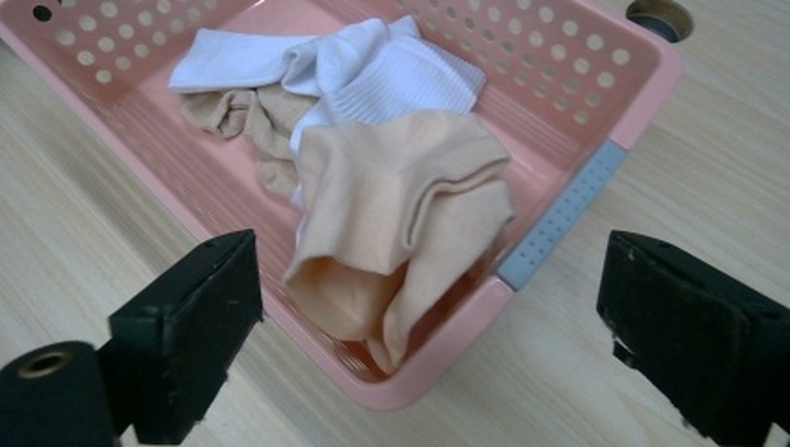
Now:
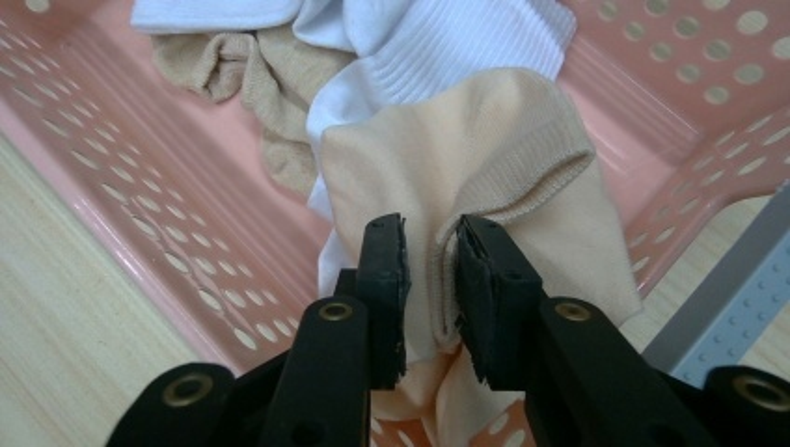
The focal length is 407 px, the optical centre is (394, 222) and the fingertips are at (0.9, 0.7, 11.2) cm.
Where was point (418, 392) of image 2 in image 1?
[358, 311]
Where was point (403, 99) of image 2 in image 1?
[356, 119]
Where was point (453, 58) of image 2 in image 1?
[394, 97]
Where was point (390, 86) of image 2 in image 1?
[346, 111]
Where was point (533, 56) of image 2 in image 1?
[451, 97]
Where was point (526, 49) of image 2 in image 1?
[446, 92]
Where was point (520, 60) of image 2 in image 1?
[442, 100]
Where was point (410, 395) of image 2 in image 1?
[348, 313]
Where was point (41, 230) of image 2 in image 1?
[87, 234]
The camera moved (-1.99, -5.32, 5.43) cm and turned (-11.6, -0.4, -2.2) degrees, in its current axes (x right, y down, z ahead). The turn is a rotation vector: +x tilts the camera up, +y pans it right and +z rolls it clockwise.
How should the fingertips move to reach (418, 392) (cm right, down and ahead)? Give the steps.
In image 1: (358, 311)
Lens distortion: small
With the camera's turn undone = (358, 311) rotated by (11.6, 0.4, 2.2) degrees = (360, 226)
Shift in y = 226 - 392 = -166 px
Pixels from centre = 226 - 222 = 4 px
Depth = (focal length * move down - pixels from centre * move ahead) / shift = (407 * (-5.32) - 4 * 5.43) / (-166) = (-2165.24 - 21.72) / (-166) = -2186.96 / (-166) = 13.2 cm
Right of the camera = (x - centre x) * depth / focal length = (418 - 394) * 13.2 / 407 = 0.8 cm
Down from the camera = (y - centre y) * depth / focal length = (392 - 222) * 13.2 / 407 = 5.5 cm
Offset = (right, down, depth) - fingertips = (0.8, 5.5, 13.2) - (0.9, 0.7, 11.2) = (-0.1, 4.8, 2.0) cm
Between the fingers? no
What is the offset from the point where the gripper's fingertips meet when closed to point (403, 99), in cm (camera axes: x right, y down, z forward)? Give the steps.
In image 1: (356, 119)
Lens distortion: small
With the camera's turn undone = (356, 119) rotated by (11.6, 0.4, 2.2) degrees = (362, 24)
Shift in y = 24 - 99 = -75 px
Pixels from centre = 24 - 222 = -198 px
Depth = (focal length * move down - pixels from centre * move ahead) / shift = (407 * (-5.32) - (-198) * 5.43) / (-75) = (-2165.24 - (-1075.14)) / (-75) = -1090.1 / (-75) = 14.5 cm
Right of the camera = (x - centre x) * depth / focal length = (403 - 394) * 14.5 / 407 = 0.3 cm
Down from the camera = (y - centre y) * depth / focal length = (99 - 222) * 14.5 / 407 = -4.4 cm
Offset = (right, down, depth) - fingertips = (0.3, -4.4, 14.5) - (0.9, 0.7, 11.2) = (-0.6, -5.1, 3.3) cm
Between the fingers? no
